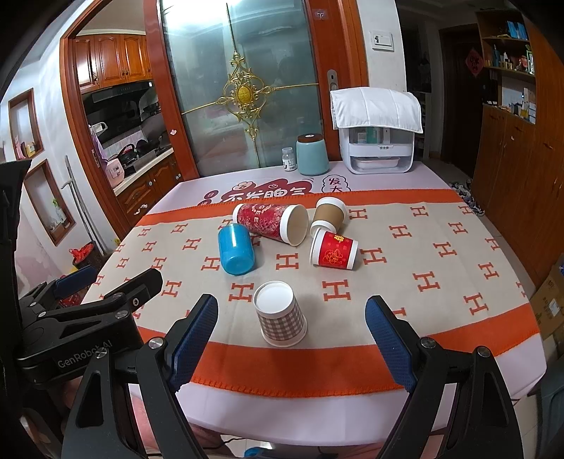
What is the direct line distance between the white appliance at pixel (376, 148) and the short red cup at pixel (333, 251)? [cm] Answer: They're about 46.0 cm apart.
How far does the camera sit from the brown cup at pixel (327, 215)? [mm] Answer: Roughly 448 mm from the viewpoint.
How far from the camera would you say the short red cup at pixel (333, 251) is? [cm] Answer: Roughly 37.2 cm.
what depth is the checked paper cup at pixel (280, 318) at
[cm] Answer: Estimated at 26.5 cm.
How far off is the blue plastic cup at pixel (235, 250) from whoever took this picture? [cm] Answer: Looks like 40.9 cm.
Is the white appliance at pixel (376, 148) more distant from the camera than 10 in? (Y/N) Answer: Y
